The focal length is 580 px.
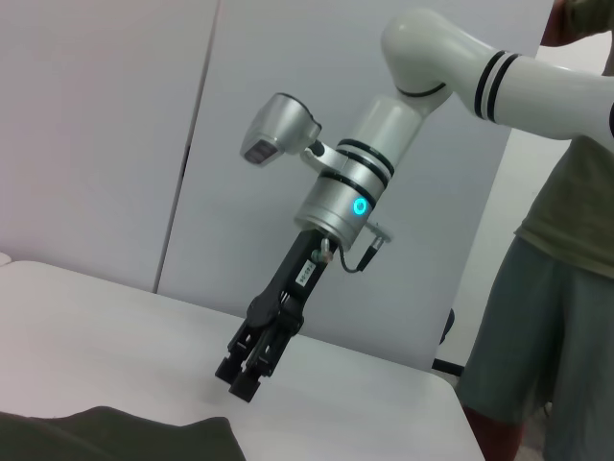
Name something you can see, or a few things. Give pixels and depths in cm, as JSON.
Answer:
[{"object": "white table", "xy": [365, 404], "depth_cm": 63.0}]

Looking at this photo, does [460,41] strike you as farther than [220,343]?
No

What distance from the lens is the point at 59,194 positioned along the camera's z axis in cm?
77.9

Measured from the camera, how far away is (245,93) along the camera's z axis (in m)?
0.74

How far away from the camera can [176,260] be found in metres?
0.79

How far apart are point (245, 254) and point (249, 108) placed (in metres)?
0.19

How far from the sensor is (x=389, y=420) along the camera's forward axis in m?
0.61

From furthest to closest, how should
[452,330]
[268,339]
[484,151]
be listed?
[452,330] → [484,151] → [268,339]

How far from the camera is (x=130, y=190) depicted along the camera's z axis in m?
0.77

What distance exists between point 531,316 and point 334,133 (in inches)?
17.32

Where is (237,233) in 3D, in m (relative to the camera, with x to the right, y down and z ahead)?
(-0.084, -0.001, 0.778)

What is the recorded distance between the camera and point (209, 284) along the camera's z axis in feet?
2.60

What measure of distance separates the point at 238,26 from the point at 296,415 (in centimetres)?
46.7

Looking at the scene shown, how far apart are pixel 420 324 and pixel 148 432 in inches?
16.99

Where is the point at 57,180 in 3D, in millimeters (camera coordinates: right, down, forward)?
(-320, -71, 776)

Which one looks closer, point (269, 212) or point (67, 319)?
point (67, 319)

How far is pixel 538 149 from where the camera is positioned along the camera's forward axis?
2295 millimetres

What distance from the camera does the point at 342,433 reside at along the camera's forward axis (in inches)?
21.88
